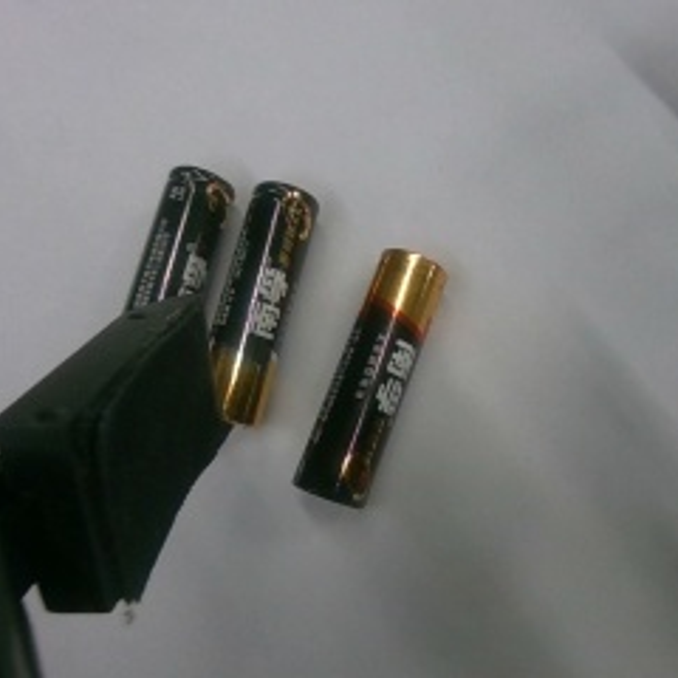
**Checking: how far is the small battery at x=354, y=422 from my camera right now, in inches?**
Along the camera's viewing axis, the small battery at x=354, y=422 is 4.5 inches out.

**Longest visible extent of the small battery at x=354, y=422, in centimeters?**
The length of the small battery at x=354, y=422 is about 4.9 centimeters.

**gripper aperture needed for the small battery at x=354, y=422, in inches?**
The small battery at x=354, y=422 measures 0.5 inches across.

